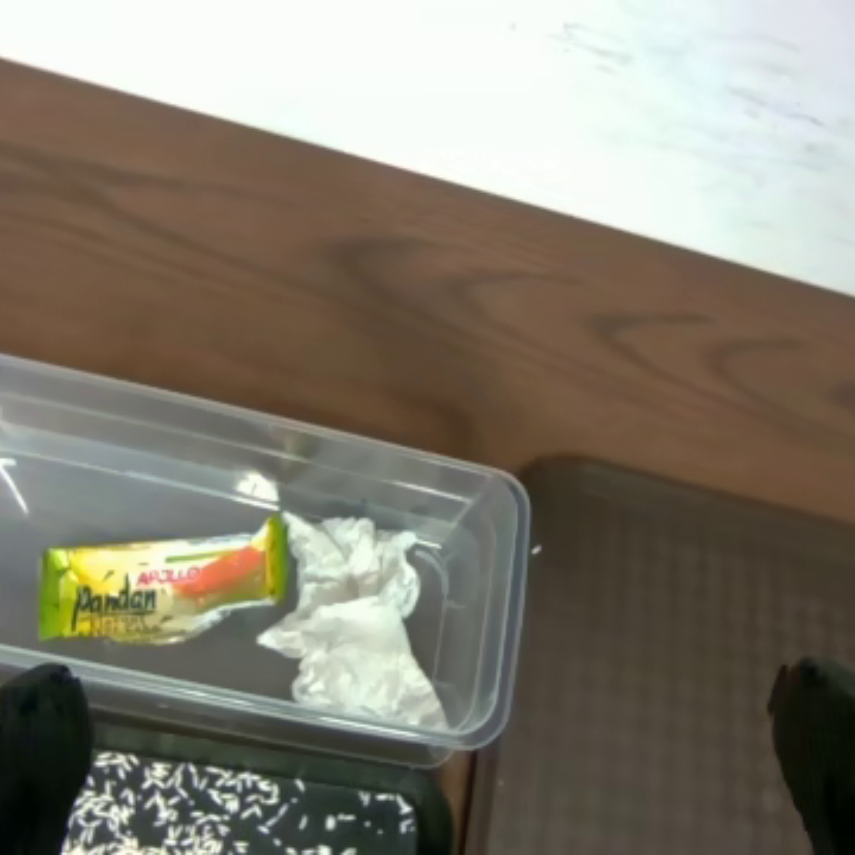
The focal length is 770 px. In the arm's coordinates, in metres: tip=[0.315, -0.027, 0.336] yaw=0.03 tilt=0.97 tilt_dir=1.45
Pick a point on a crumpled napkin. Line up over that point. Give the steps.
Crumpled napkin: pixel (350, 628)
Spot straight below the gripper: (274, 809)
Error right in the image ≈ 0.029 m
Error up in the image ≈ 0.084 m
Image right, in the arm's axes = (cos(yaw), sin(yaw)) = (cos(0.03), sin(0.03)) = (1.000, 0.030)
Image up, in the arm's axes = (-sin(yaw), cos(yaw)) = (-0.030, 1.000)
Move = error right * image right + error up * image up = 0.029 * (1.000, 0.030) + 0.084 * (-0.030, 1.000) = (0.026, 0.085) m
New position = tip + move = (0.315, -0.027) + (0.026, 0.085) = (0.341, 0.058) m
Length of the move = sqrt(0.026^2 + 0.085^2) = 0.089 m
Lined up already (within 0.02 m)? 0.089 >= 0.02, so no
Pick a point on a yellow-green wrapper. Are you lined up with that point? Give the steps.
Yellow-green wrapper: pixel (160, 587)
Spot straight below the gripper: (274, 809)
Error right in the image ≈ -0.072 m
Error up in the image ≈ 0.106 m
Image right, in the arm's axes = (cos(yaw), sin(yaw)) = (cos(0.03), sin(0.03)) = (1.000, 0.030)
Image up, in the arm's axes = (-sin(yaw), cos(yaw)) = (-0.030, 1.000)
Move = error right * image right + error up * image up = -0.072 * (1.000, 0.030) + 0.106 * (-0.030, 1.000) = (-0.075, 0.104) m
New position = tip + move = (0.315, -0.027) + (-0.075, 0.104) = (0.240, 0.077) m
Length of the move = sqrt((-0.075)^2 + 0.104^2) = 0.128 m
Lined up (within 0.02 m)? 0.128 >= 0.02, so no
